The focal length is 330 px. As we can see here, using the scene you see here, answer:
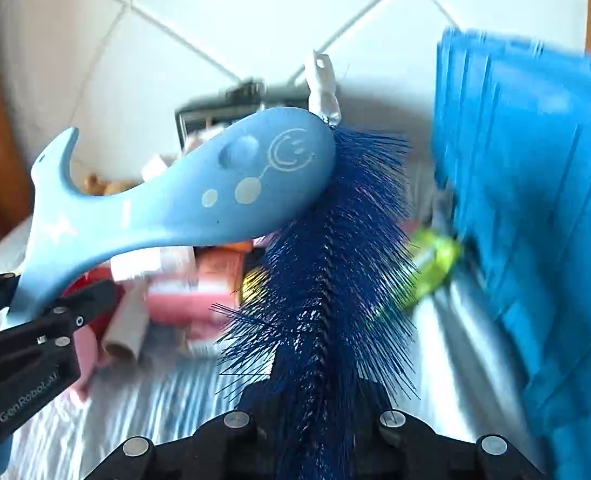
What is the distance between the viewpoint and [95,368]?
31.2 cm

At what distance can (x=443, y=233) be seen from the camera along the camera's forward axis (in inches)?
16.32

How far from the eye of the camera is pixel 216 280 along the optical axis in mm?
343

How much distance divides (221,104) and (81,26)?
1.151 feet

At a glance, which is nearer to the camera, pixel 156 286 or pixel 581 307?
pixel 581 307

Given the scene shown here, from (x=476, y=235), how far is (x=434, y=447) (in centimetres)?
37.1

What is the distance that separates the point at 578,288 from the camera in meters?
0.163

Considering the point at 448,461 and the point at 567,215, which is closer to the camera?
the point at 448,461

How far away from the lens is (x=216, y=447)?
0.202ft

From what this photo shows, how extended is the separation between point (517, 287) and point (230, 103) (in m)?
0.542

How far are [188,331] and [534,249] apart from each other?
0.358m

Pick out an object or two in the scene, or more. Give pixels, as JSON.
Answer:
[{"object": "twisted wire core", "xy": [320, 309]}]

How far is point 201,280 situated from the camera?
1.127 ft

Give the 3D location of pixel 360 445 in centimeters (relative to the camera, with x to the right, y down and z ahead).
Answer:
(1.5, 4.8, 6.6)

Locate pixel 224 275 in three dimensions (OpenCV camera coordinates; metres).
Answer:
(-0.075, 0.037, 0.345)

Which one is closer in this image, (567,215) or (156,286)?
(567,215)

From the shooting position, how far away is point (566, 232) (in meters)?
0.179

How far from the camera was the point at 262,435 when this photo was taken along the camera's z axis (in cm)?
7.2
